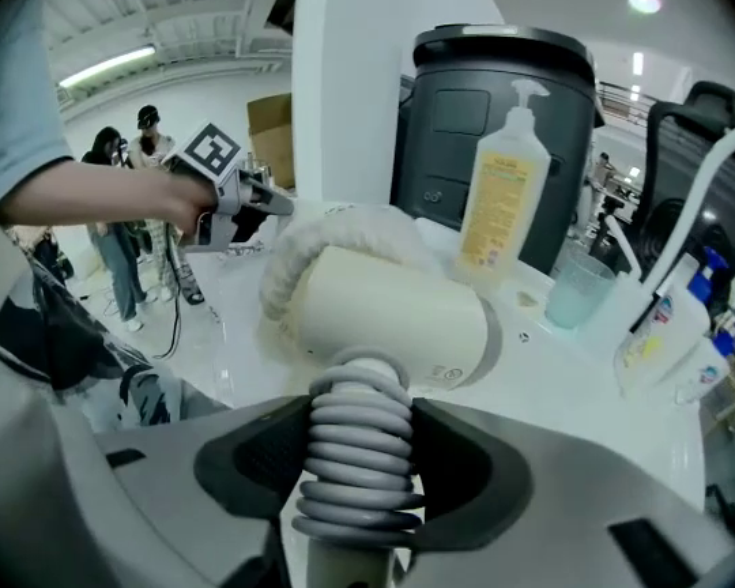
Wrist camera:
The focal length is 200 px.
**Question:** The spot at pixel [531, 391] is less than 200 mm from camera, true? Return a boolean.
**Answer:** False

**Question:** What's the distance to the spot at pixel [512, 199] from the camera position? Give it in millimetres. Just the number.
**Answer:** 229

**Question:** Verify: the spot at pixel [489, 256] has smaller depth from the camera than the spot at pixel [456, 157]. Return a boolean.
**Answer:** True

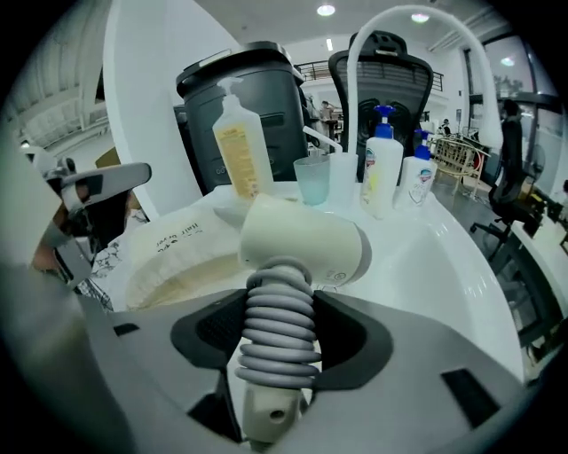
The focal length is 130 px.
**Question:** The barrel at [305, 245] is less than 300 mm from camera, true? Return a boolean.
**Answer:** True

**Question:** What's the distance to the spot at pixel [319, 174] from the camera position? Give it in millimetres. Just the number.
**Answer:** 258

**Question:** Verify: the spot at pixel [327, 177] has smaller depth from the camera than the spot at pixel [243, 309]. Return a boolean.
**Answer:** False

